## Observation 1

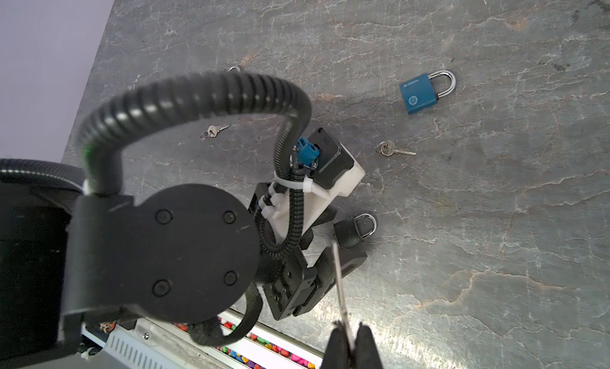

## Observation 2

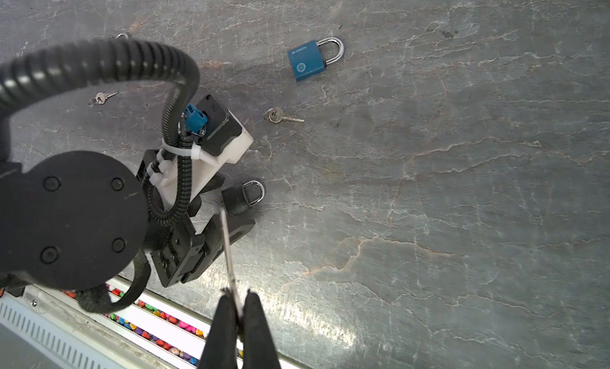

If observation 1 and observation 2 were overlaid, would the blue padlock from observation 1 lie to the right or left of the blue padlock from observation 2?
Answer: Right.
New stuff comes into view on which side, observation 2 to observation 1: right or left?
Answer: Left.
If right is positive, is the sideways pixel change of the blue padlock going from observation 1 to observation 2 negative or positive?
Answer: Negative.
